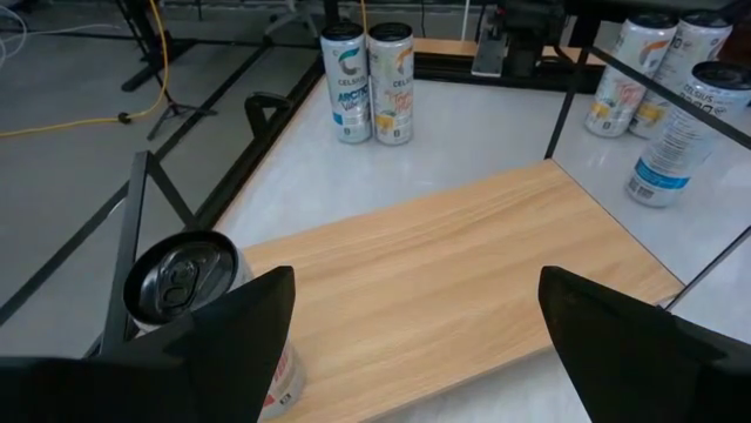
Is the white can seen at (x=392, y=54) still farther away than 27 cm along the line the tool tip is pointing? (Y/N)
Y
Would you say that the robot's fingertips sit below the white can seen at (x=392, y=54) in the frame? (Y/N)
Y
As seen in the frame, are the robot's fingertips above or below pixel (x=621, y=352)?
above
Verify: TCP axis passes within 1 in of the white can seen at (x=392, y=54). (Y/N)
N
